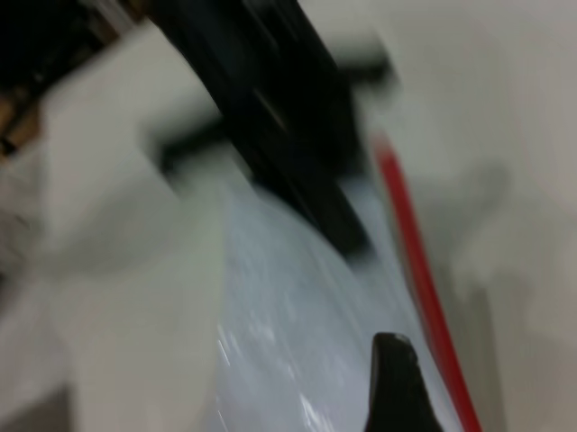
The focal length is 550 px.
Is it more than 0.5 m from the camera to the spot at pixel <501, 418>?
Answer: no
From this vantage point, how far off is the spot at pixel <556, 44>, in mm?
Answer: 446
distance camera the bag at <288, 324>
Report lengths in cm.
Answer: 41.0
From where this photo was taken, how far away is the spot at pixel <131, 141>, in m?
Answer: 0.666
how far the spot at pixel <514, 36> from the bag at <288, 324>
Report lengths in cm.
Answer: 31.0
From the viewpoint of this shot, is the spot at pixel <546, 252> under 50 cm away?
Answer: yes
